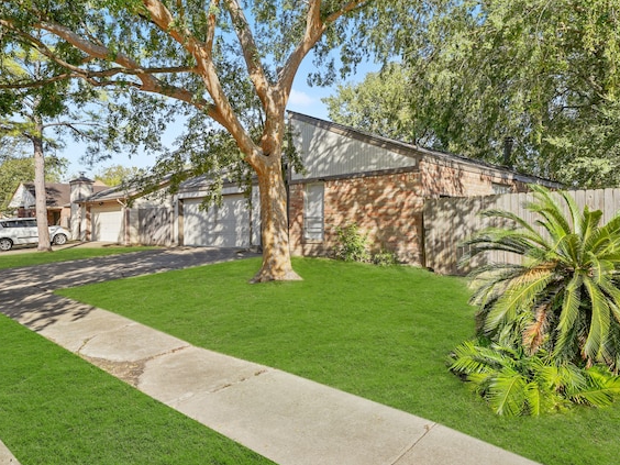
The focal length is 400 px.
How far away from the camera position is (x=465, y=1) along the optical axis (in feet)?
34.5

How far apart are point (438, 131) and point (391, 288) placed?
10.8 meters

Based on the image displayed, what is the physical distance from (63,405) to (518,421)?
403cm

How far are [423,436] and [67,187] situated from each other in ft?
140

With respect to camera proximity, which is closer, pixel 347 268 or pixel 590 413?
pixel 590 413

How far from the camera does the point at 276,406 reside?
12.0 ft

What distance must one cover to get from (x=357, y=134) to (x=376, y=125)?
18.2m

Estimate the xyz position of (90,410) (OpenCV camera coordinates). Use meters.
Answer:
(-1.99, 1.62, 3.55)

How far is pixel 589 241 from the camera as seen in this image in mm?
4237

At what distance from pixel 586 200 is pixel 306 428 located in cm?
824

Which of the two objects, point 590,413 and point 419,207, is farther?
point 419,207

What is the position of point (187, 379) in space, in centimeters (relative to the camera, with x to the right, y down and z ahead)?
(-133, 160, 430)

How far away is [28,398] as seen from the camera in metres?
3.79

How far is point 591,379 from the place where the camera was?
375 centimetres

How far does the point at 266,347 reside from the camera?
525cm

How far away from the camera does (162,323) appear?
6570 millimetres

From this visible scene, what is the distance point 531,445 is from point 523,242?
2.50 m

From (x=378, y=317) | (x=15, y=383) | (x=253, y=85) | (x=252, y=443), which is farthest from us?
(x=253, y=85)

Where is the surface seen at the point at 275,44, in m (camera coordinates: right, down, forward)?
(-1.01, -5.43, 11.55)

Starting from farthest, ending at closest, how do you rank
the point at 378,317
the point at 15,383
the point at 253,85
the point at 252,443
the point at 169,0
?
the point at 253,85
the point at 169,0
the point at 378,317
the point at 15,383
the point at 252,443

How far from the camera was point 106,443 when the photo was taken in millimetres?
3036

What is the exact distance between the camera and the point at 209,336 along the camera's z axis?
5.83 meters

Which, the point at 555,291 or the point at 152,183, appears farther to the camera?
the point at 152,183
